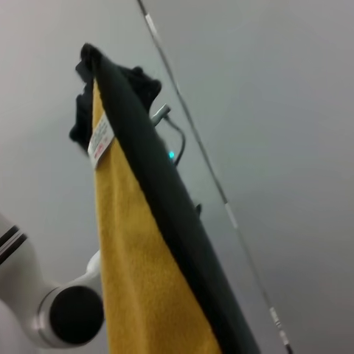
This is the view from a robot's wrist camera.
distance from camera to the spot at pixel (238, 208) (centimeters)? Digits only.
76.0
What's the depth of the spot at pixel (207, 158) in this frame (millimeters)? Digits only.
786
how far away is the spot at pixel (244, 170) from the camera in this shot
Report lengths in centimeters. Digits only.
77.1
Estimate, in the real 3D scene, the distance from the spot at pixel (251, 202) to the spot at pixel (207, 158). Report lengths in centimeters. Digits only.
10.9
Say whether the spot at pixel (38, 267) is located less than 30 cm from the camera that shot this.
nope
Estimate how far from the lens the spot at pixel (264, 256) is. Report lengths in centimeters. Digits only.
73.5
